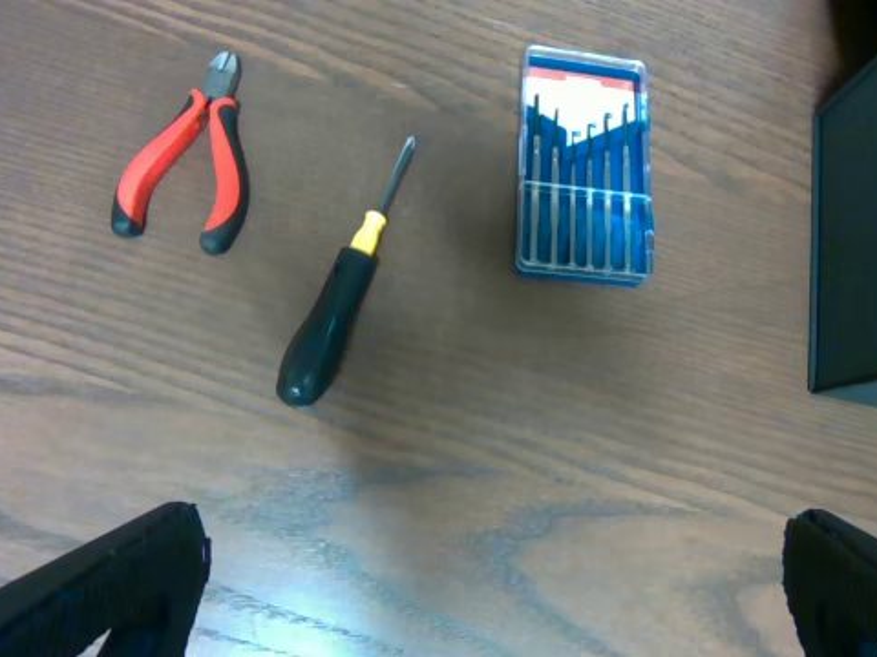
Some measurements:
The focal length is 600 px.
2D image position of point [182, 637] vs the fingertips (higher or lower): lower
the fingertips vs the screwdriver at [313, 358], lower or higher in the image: lower
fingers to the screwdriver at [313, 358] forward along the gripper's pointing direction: 15.9 cm
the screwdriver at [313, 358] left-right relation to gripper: left
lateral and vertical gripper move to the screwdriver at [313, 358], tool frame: 8.2 cm to the left, then 5.5 cm down
